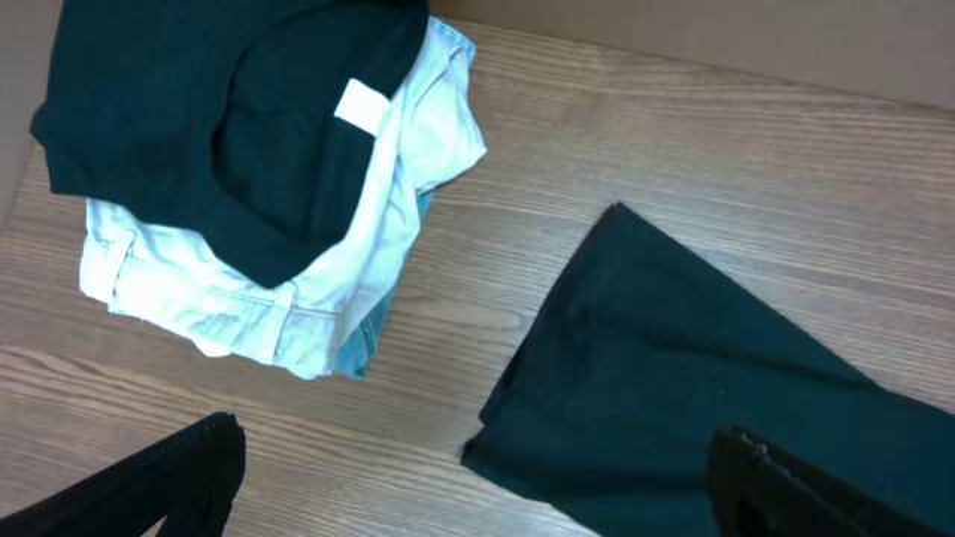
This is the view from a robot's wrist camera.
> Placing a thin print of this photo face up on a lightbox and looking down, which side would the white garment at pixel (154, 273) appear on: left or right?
Left
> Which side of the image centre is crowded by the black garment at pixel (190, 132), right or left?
Left
